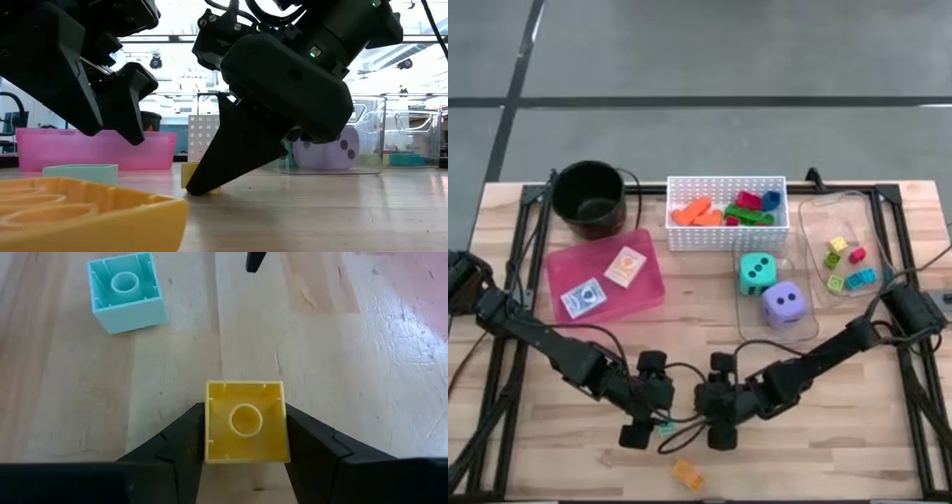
How far are the pincers' tips from the small yellow block at (247, 420) (mm)? Number only. -> 15
